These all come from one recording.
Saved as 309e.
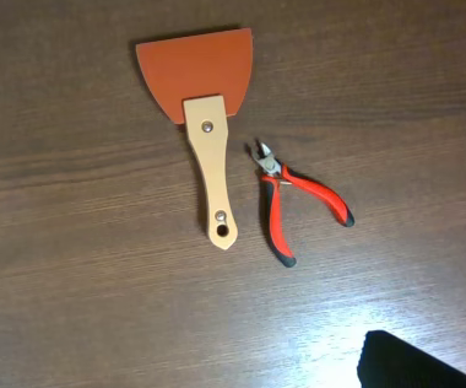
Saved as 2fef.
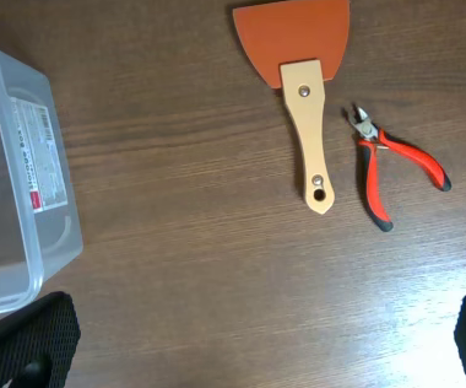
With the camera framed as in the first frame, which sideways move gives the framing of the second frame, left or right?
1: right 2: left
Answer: 2
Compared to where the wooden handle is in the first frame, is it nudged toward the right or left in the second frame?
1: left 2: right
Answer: 2
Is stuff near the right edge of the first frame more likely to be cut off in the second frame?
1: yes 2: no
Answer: 1
